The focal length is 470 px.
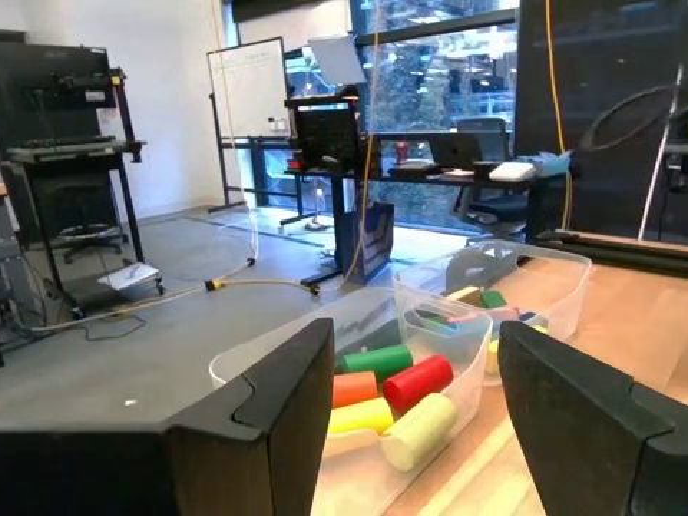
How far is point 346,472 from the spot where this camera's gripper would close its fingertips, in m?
0.259

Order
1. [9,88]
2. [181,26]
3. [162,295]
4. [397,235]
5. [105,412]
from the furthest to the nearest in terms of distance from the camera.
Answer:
[181,26]
[397,235]
[162,295]
[9,88]
[105,412]

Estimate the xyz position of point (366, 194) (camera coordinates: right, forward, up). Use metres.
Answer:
(0.132, 2.696, 0.369)

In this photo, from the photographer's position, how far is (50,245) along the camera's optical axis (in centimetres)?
279.5

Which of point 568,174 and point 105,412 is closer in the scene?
point 105,412

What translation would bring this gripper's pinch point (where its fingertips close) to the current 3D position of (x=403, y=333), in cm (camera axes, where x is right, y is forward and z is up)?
(4.2, 33.1, -5.1)

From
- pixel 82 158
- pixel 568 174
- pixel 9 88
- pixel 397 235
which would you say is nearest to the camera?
pixel 568 174

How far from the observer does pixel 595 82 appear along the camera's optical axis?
2664 mm

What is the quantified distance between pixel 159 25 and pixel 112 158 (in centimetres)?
230.5

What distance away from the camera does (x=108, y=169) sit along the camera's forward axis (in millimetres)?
2712

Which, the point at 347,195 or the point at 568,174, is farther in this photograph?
the point at 347,195

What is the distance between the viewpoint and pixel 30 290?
264.1 centimetres

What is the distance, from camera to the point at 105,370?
2.196 meters

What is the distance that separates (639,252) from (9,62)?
109.10 inches

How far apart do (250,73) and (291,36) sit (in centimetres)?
53.3

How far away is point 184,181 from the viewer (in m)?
4.833

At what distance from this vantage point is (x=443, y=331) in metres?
0.405

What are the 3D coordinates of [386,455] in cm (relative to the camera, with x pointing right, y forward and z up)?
(3.0, 32.3, -13.9)

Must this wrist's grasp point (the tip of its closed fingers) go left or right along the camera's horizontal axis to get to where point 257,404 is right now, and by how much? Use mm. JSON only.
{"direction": "left", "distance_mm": 27}

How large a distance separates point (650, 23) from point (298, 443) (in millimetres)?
3167

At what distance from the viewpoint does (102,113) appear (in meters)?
2.826

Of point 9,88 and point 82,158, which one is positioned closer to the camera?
point 9,88

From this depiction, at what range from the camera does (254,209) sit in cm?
497.5

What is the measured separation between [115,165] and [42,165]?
353mm

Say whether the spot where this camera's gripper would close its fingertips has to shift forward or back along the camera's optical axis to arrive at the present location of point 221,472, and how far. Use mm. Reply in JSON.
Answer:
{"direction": "back", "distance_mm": 61}

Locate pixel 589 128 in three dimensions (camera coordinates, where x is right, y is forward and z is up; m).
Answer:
(1.491, 2.742, 0.787)

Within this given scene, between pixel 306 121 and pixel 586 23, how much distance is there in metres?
1.726
